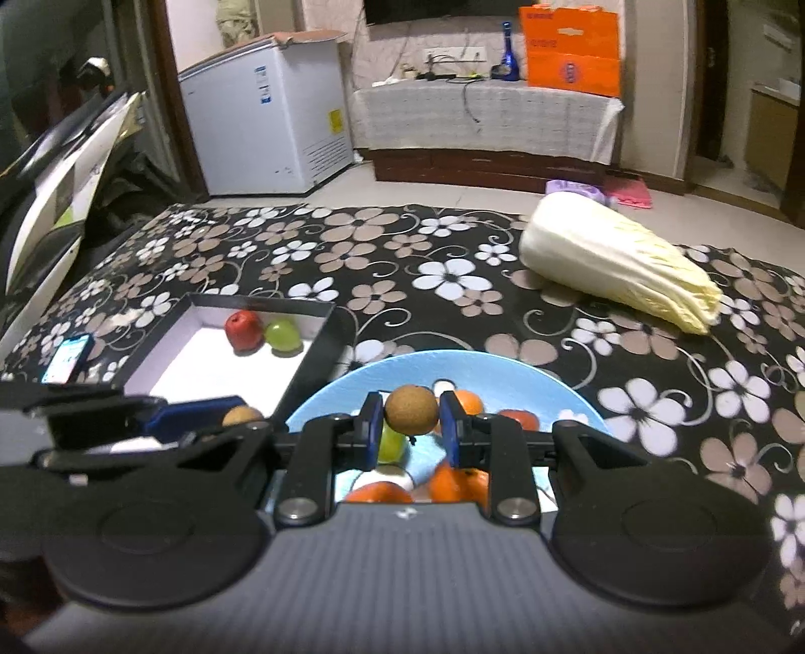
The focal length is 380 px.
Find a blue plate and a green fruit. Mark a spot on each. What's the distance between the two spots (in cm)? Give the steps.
Blue plate: pixel (504, 382), depth: about 23.4 cm
Green fruit: pixel (280, 334), depth: about 30.0 cm
Gap in the image plane: about 17.1 cm
Depth gap = 30.0 - 23.4 = 6.6 cm
Total distance = sqrt(gap in the image plane^2 + depth gap^2) = sqrt(17.1^2 + 6.6^2) = 18.3 cm
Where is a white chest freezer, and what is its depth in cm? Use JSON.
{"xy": [264, 105], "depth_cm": 157.5}
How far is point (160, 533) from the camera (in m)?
0.041
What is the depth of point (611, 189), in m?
1.548
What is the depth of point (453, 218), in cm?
48.1
